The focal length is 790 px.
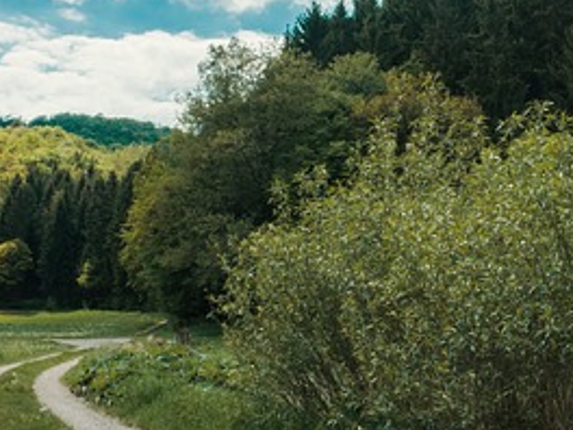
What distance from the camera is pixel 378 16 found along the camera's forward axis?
233ft

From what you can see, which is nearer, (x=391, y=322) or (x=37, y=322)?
(x=391, y=322)

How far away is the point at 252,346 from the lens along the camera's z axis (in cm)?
1382

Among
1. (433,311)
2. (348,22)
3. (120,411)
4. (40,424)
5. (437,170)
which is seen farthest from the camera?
(348,22)

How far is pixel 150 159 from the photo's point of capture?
227 ft

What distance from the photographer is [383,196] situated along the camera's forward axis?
12.0 meters

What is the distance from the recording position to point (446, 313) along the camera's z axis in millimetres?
9400

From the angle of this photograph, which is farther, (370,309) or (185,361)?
(185,361)

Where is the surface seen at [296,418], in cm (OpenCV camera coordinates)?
(19, 320, 1314)

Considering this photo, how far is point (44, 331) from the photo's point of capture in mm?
69078

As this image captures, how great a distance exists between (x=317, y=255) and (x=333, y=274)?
691 mm

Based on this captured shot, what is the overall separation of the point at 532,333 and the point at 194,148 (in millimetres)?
41423

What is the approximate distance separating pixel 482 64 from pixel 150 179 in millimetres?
27183

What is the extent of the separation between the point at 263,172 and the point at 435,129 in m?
34.2

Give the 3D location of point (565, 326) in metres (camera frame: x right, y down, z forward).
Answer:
(2.69, 1.06, 7.61)

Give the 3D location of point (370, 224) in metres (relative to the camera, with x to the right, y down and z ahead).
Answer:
(1.23, 0.13, 11.60)

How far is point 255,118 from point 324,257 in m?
36.4

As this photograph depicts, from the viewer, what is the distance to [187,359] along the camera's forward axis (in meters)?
22.8

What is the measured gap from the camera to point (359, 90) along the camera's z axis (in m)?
53.2

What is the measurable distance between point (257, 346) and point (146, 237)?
145ft

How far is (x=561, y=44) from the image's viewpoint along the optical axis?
5056cm

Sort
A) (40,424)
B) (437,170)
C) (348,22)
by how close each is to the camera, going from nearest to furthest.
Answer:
(437,170) < (40,424) < (348,22)

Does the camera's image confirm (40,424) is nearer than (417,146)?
No
